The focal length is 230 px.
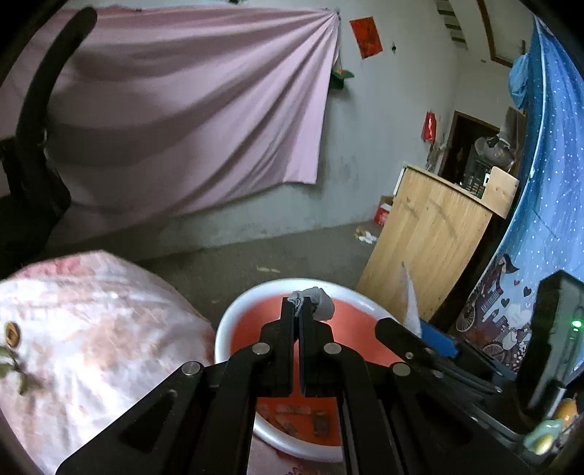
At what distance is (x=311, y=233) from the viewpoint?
1.671 metres

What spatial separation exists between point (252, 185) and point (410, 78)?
1.940 metres

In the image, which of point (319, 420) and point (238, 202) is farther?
point (238, 202)

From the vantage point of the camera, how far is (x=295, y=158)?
1189mm

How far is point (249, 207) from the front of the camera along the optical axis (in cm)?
122.2

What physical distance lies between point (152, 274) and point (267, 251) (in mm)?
1051

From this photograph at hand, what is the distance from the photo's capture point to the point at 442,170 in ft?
10.358

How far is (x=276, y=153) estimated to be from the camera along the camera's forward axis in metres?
1.093

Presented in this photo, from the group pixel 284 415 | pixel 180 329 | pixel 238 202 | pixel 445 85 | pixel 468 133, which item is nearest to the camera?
pixel 180 329

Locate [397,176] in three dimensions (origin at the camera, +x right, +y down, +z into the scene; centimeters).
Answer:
(115.5, -78.2, 221.2)

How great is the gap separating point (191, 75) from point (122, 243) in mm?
790

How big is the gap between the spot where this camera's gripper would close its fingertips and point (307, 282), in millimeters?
238

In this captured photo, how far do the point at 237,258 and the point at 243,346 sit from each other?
3.190 feet

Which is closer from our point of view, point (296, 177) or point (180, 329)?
point (180, 329)

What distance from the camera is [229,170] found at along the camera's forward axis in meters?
0.968

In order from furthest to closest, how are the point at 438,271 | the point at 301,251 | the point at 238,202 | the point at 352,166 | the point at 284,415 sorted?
the point at 352,166, the point at 301,251, the point at 238,202, the point at 438,271, the point at 284,415

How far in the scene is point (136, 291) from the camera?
20.1 centimetres

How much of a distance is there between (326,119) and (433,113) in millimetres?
2016

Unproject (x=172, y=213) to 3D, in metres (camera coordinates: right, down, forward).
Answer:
(-0.535, -0.147, 0.882)

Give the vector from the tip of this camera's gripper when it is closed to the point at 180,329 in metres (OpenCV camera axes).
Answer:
(-0.116, 0.051, 0.070)

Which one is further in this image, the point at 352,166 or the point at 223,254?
the point at 352,166

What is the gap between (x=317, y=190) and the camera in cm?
150.5

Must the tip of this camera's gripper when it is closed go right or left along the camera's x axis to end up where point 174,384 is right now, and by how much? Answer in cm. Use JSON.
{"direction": "left", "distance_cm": 3.9}

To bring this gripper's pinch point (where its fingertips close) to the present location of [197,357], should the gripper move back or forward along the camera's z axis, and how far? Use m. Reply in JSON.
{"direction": "forward", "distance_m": 0.056}

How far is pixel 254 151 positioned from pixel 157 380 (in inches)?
40.50

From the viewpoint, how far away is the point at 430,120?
207.6 cm

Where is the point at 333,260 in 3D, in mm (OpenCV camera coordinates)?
(258, 86, 1420)
